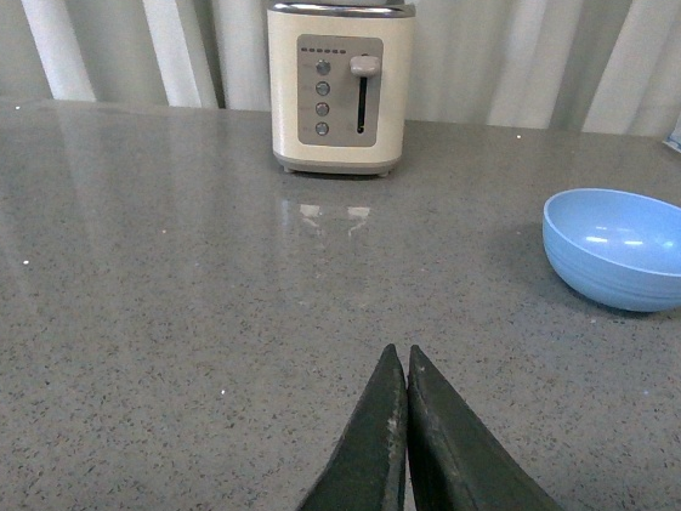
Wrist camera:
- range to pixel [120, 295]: 0.357 metres.
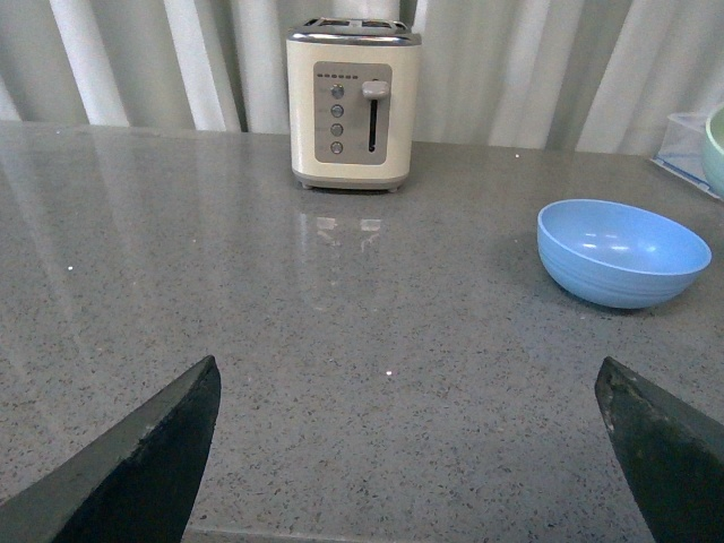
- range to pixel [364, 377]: 0.298 metres.
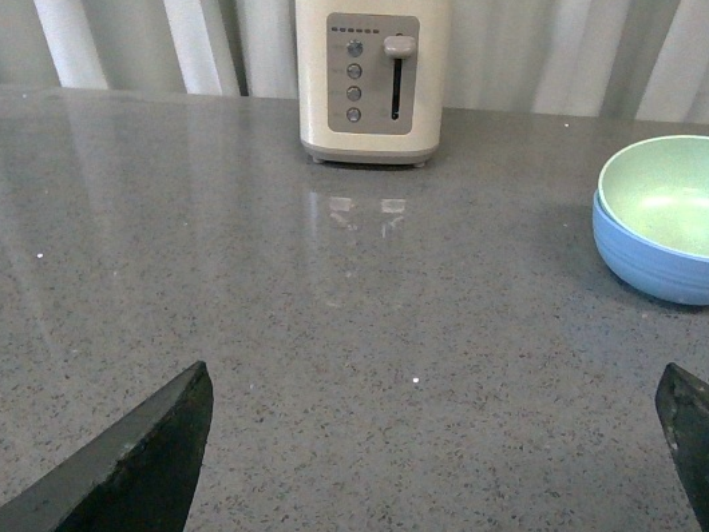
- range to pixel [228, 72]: 0.791 metres.
